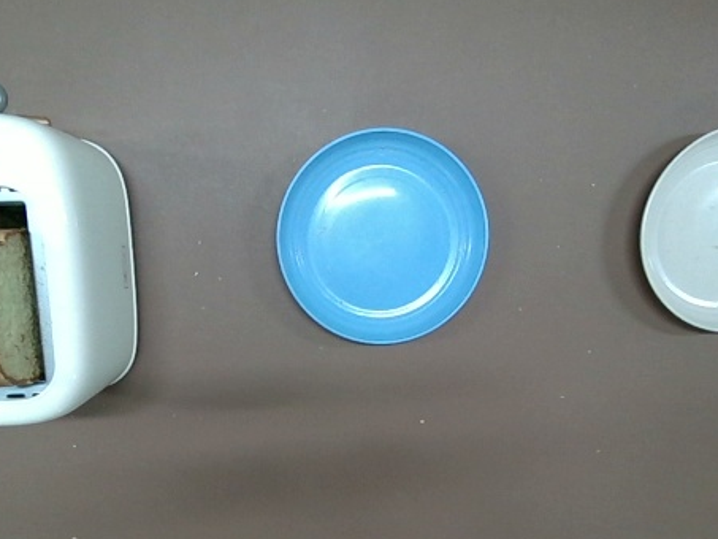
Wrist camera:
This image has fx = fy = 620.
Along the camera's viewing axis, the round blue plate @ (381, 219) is 58.4 cm out.
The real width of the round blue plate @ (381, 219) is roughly 19.8 cm.
